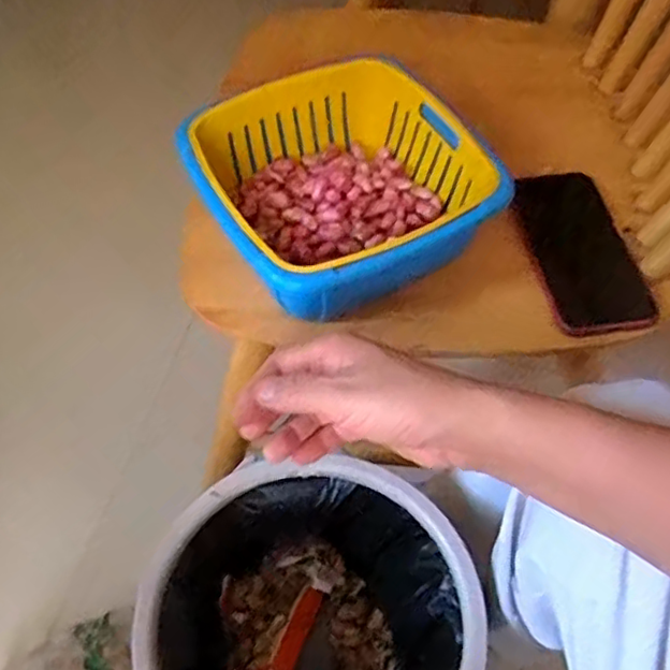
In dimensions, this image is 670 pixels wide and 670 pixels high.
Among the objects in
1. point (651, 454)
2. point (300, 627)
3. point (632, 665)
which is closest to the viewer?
point (651, 454)

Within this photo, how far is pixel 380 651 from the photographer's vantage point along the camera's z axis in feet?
2.161

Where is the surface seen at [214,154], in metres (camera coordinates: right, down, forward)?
(-0.097, -0.145, 0.542)

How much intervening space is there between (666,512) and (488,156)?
277 millimetres

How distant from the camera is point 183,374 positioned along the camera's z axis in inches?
43.00

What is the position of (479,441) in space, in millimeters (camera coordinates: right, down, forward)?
(72, 53, 338)

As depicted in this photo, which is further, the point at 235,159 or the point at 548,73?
the point at 548,73

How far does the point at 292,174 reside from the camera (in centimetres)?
56.2

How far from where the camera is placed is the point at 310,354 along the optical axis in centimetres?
38.4

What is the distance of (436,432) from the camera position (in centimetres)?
34.1

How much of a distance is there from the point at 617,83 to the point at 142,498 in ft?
2.709

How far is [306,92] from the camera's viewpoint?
22.02 inches

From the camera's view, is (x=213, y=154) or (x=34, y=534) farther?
(x=34, y=534)

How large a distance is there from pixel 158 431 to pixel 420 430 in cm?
78.5

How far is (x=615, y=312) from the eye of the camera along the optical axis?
0.600m

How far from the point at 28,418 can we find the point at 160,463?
201 millimetres

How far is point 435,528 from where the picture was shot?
561mm

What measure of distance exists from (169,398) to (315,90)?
0.644 m

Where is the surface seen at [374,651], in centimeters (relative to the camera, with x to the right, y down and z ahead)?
(3.8, 30.9, 66.2)

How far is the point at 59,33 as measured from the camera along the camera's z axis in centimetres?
167.7

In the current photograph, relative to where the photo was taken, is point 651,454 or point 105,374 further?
point 105,374

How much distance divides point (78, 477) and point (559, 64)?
0.822 meters

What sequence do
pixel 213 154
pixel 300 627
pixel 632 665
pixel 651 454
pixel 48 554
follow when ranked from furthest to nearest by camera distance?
pixel 48 554
pixel 300 627
pixel 213 154
pixel 632 665
pixel 651 454
